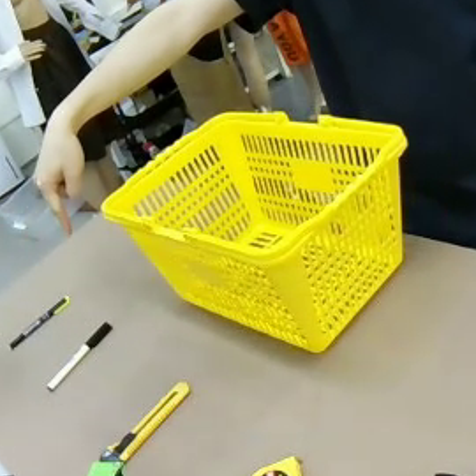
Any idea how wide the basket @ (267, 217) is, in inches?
approximately 13.2 inches
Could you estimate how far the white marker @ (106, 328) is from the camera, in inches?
approximately 36.9 inches
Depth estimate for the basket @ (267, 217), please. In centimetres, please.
approximately 99.7 centimetres
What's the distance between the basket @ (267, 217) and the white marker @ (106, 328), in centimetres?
approximately 30.1 centimetres
